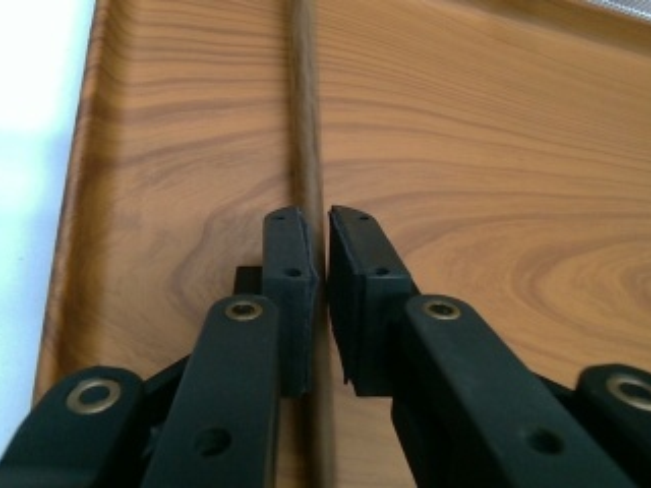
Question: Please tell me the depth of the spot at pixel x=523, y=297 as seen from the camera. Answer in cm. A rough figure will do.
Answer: 14

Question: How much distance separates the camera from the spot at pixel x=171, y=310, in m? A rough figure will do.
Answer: 0.10

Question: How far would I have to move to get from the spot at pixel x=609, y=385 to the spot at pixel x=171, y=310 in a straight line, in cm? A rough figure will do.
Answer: 8

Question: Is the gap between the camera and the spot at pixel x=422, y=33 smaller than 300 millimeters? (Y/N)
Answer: Y

